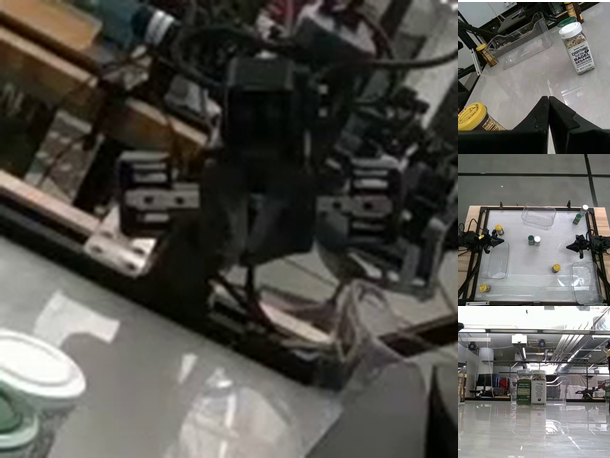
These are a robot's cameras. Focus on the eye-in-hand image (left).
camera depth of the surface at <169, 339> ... 743 mm
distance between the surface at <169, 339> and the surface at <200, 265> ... 69 mm
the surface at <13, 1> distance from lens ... 2077 mm
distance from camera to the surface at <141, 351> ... 696 mm
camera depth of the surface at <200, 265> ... 772 mm
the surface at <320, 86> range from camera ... 625 mm
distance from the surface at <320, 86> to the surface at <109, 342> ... 237 mm
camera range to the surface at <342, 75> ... 628 mm
